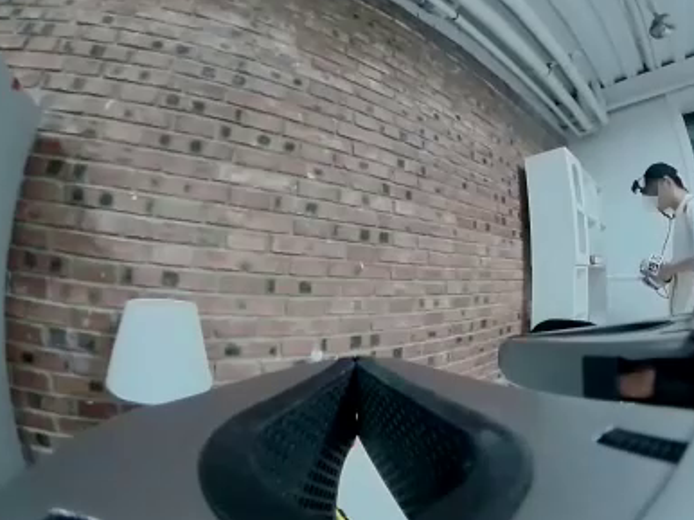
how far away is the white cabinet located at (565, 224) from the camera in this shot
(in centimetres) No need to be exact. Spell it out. One hundred twenty-four centimetres.
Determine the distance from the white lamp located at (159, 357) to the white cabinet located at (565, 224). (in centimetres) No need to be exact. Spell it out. One hundred seventy-two centimetres.
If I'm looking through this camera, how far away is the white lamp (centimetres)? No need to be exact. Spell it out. Forty centimetres.
